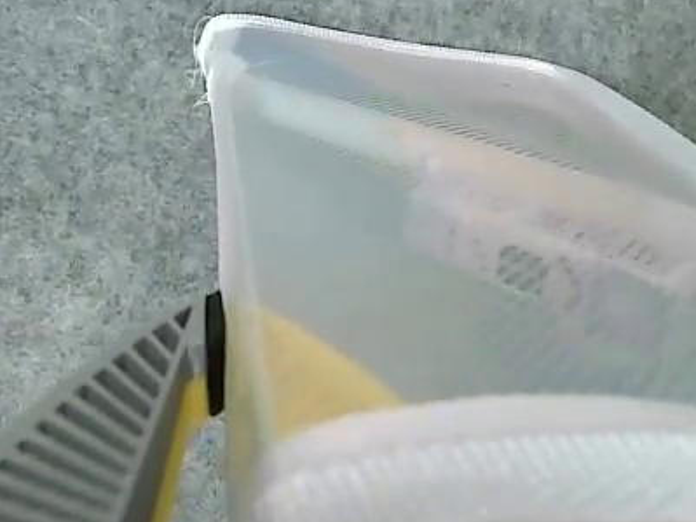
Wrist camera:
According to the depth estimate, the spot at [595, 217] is 20 cm from the camera.
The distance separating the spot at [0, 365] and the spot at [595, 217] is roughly 19 cm.
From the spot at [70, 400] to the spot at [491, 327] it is 14 cm.
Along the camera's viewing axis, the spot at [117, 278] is 25 cm out.
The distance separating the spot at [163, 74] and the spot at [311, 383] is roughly 19 cm.
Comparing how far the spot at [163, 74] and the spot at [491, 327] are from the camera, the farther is the spot at [163, 74].
